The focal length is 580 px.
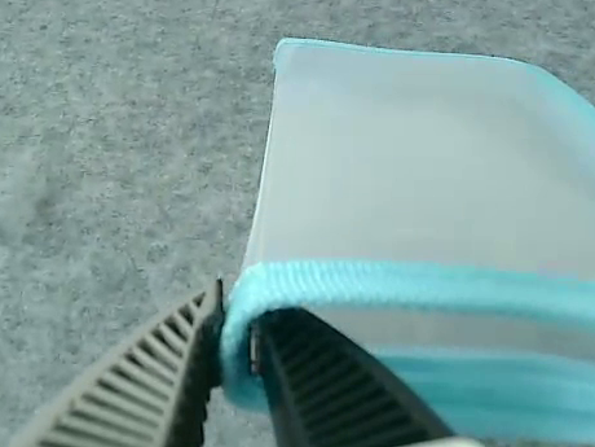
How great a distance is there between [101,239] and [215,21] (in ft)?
0.470

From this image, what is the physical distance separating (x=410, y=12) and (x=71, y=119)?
188mm

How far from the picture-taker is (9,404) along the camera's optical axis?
0.680 feet

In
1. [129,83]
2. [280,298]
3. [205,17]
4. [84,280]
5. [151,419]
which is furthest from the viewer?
[205,17]

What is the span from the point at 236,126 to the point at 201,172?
31mm

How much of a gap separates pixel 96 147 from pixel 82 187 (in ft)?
0.076

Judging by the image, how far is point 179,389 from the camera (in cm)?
9.5

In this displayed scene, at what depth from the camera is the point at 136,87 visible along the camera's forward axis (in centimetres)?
29.1

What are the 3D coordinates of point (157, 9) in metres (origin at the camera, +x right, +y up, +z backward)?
(-0.079, 0.120, -0.323)

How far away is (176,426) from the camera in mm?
88

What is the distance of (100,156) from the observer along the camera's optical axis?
268 millimetres

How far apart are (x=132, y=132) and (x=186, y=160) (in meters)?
0.032

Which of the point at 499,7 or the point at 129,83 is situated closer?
the point at 129,83

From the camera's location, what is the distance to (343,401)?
94 mm

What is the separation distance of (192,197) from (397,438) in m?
0.184

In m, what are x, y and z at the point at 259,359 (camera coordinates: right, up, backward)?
(-0.008, -0.027, -0.117)

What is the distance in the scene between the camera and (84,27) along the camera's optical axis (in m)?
0.316

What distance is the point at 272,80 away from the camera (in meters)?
0.291

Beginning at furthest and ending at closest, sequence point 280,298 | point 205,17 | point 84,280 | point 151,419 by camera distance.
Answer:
point 205,17 > point 84,280 > point 280,298 > point 151,419

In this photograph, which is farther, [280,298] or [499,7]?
[499,7]

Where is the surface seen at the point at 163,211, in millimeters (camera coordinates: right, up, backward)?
(-58, 5, -250)

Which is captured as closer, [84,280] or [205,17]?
[84,280]

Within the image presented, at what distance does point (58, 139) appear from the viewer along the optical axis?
274mm
